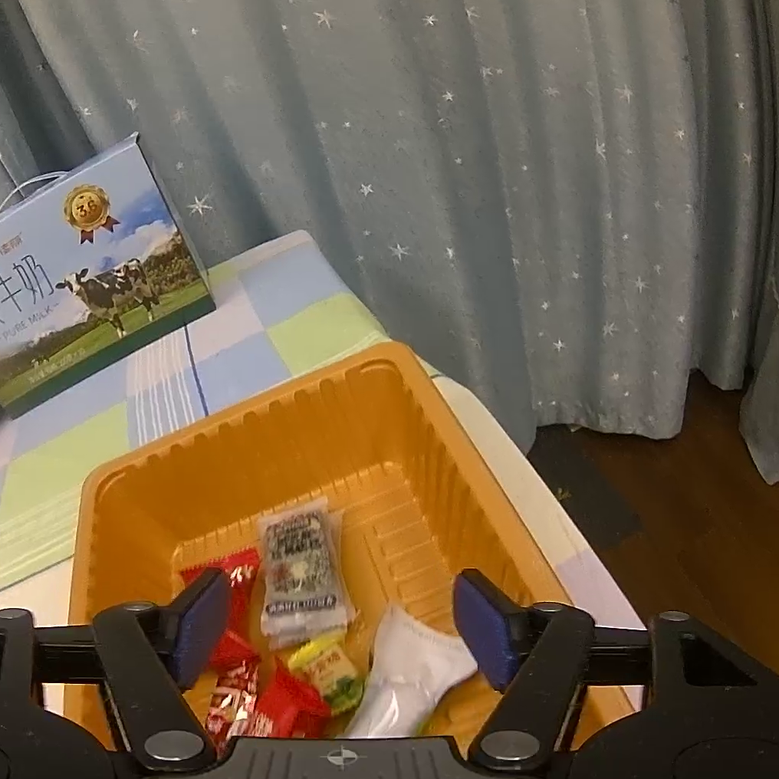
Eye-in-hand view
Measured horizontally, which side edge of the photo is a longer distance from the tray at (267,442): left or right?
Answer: Right
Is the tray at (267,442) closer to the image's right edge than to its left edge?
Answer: No
